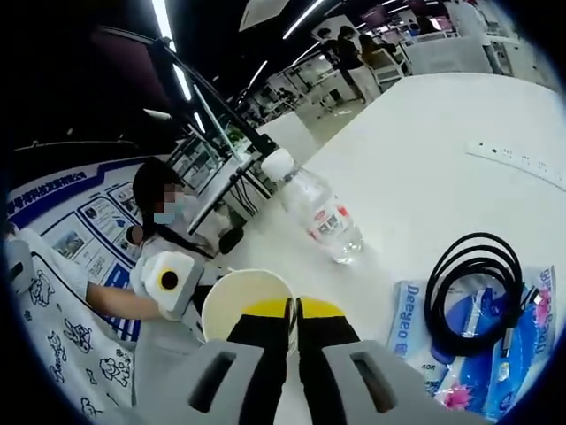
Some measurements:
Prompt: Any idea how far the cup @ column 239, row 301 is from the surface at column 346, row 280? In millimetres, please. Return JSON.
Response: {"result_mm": 158}

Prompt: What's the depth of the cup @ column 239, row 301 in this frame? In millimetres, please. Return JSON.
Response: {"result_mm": 132}

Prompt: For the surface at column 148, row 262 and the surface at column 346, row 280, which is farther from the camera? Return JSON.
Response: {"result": "surface at column 346, row 280"}

